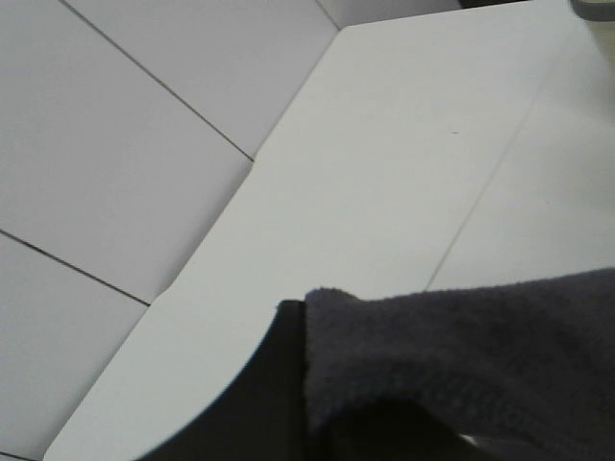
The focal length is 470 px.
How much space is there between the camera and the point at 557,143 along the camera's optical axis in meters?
0.61

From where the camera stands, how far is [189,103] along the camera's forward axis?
3.361 ft

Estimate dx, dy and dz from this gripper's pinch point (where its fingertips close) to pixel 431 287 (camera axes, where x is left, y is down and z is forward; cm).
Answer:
(-16.5, 7.0, 50.1)

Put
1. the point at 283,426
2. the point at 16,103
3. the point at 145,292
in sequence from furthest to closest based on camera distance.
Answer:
the point at 145,292 → the point at 16,103 → the point at 283,426

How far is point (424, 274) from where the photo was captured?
64.1 cm

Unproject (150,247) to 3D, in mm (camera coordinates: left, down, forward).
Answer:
(339, 82, 1041)

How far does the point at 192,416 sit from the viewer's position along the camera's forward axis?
785 mm

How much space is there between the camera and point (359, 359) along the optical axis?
87 millimetres

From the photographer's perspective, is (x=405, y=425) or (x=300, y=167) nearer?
(x=405, y=425)

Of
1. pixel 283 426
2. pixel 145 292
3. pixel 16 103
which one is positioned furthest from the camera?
pixel 145 292

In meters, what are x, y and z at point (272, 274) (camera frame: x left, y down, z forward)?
(0.060, 0.116, 0.851)

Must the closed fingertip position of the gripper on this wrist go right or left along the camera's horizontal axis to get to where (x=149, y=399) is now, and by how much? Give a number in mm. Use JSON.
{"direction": "left", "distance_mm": 289}

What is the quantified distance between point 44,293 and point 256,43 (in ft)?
2.26

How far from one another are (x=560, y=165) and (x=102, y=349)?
938 millimetres

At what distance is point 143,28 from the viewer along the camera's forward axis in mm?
944

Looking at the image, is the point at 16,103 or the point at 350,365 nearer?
the point at 350,365

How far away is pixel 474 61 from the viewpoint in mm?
797

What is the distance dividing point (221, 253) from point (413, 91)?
0.50 meters

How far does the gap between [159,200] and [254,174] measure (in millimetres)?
217

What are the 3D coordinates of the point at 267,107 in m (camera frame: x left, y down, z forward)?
(0.090, -0.245, 1.131)

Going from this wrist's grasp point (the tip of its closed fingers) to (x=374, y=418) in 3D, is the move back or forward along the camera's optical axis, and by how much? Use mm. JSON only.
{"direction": "back", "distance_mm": 52}

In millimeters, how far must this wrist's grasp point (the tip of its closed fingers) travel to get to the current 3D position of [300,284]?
675

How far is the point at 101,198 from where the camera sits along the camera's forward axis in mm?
959

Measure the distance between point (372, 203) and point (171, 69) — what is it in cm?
52.2

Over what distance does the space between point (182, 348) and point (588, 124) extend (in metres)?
0.76

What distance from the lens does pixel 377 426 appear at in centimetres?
6.6

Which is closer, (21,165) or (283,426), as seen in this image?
(283,426)
